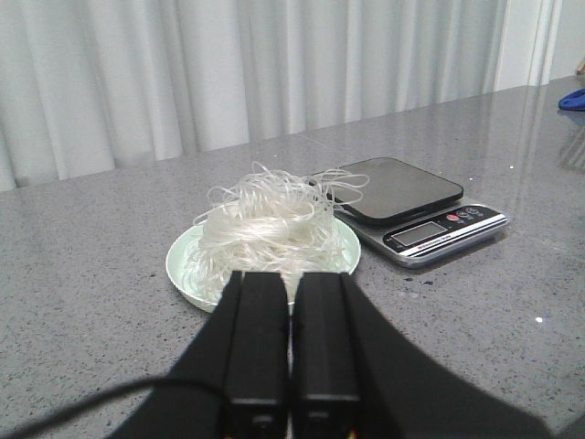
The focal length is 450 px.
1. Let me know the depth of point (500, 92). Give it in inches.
Approximately 43.0 inches.
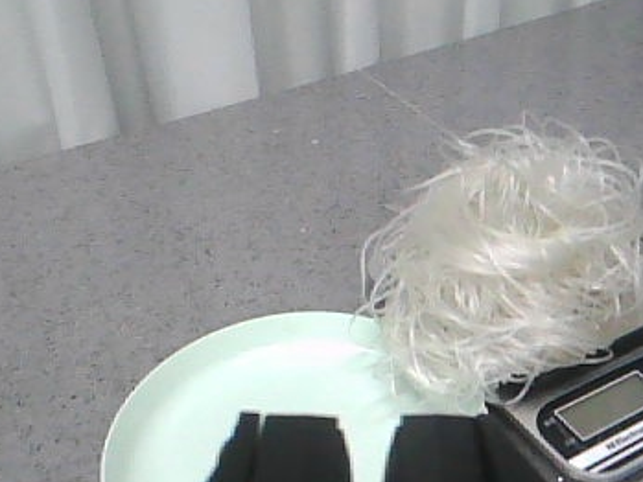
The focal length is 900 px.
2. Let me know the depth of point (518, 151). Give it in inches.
Approximately 18.0 inches.
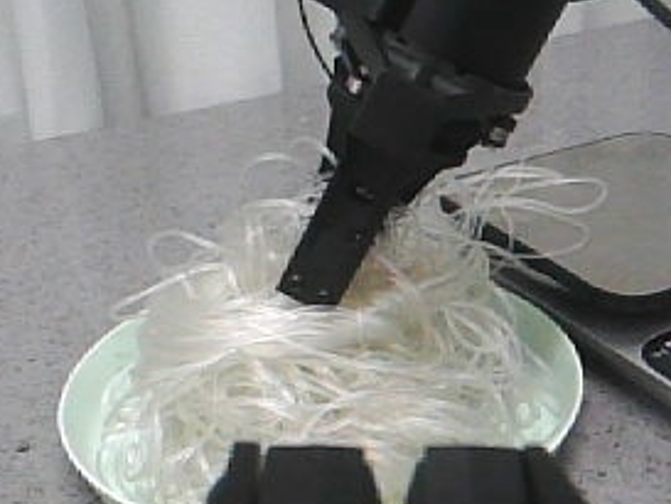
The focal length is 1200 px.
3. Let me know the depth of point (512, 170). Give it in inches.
Approximately 21.4 inches.
